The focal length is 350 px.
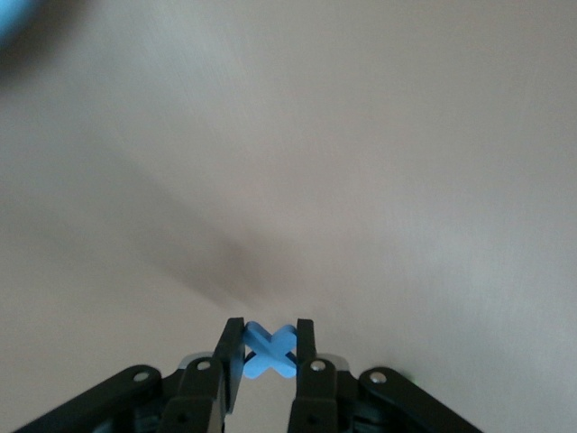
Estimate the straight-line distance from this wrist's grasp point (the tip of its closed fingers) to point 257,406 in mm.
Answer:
74

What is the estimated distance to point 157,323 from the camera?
208 millimetres

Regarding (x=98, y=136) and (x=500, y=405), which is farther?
(x=500, y=405)

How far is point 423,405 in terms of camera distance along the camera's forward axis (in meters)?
0.096

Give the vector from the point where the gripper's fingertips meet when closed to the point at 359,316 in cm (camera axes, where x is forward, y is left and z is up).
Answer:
(4.2, -5.0, 0.6)

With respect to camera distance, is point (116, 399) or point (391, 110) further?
point (391, 110)

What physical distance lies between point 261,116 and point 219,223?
64 mm

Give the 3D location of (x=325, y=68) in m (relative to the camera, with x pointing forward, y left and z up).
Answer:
(0.187, -0.018, 0.082)

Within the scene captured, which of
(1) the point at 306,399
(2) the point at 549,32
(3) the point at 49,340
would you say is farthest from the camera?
(3) the point at 49,340

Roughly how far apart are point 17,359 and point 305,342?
0.190m

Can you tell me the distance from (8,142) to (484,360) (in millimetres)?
304

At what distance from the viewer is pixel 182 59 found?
7.36 inches

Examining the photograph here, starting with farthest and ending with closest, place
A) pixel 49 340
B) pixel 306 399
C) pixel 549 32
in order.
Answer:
pixel 49 340 > pixel 549 32 > pixel 306 399

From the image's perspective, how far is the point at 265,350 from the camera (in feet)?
0.512

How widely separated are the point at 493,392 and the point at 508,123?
0.161 m

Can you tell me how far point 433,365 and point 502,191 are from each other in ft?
0.363

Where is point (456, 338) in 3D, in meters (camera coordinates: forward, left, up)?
(0.208, -0.099, -0.071)

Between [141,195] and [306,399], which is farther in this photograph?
[141,195]

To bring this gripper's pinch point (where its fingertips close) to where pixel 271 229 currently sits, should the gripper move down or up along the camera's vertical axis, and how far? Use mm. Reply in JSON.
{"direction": "up", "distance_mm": 57}

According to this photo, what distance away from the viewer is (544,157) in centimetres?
19.3

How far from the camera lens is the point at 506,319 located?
0.206 metres

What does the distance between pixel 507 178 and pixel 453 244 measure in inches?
1.86

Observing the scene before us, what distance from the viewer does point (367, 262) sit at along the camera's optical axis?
0.663 feet

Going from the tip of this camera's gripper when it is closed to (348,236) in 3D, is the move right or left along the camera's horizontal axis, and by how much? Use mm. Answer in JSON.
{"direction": "right", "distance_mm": 43}

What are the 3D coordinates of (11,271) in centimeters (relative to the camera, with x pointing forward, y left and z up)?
(20.4, 16.5, -3.0)

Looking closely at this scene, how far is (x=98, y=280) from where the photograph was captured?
20.4 cm

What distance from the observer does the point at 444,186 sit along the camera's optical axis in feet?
0.642
